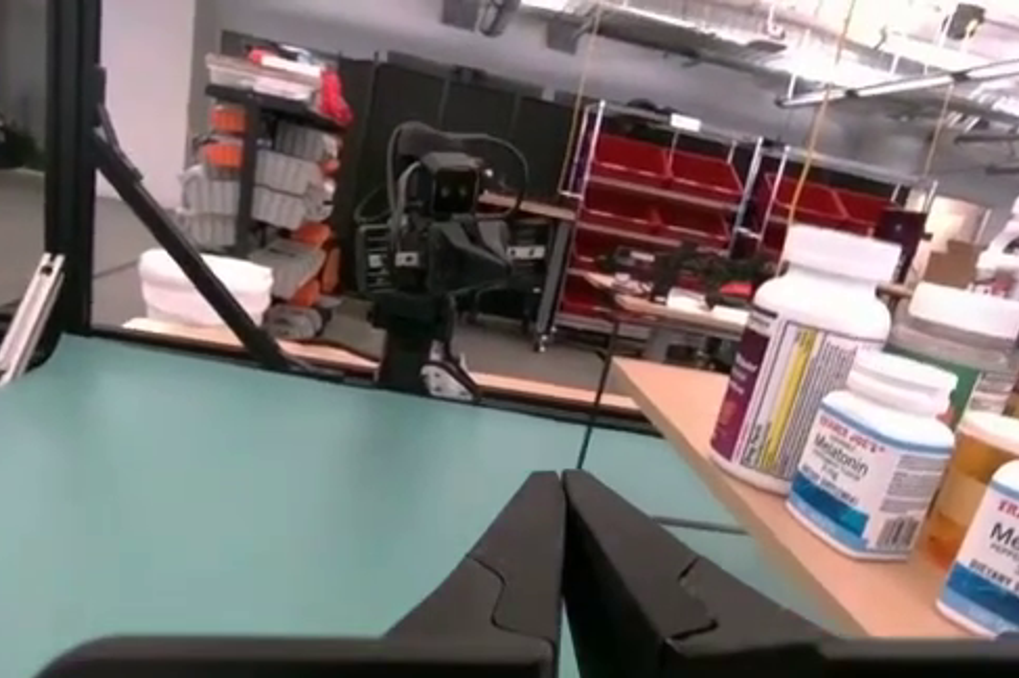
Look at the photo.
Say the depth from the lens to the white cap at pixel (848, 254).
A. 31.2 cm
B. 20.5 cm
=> A
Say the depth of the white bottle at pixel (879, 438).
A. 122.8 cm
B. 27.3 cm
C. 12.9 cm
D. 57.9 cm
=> B
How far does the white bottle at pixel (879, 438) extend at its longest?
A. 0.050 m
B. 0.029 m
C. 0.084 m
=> C
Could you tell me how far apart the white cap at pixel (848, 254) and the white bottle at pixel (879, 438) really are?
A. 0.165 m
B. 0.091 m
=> B
